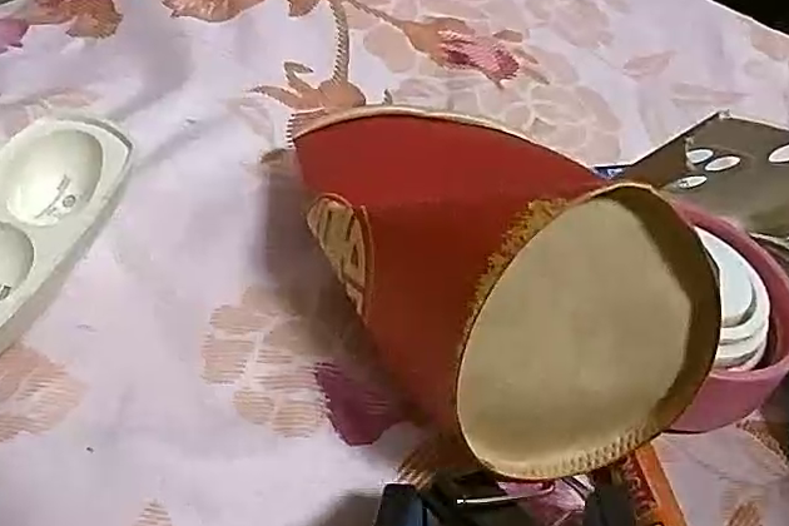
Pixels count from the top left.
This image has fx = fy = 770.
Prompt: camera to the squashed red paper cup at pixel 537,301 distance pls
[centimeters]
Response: 11.6 centimeters

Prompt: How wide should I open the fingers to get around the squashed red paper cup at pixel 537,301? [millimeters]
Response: 51 millimeters

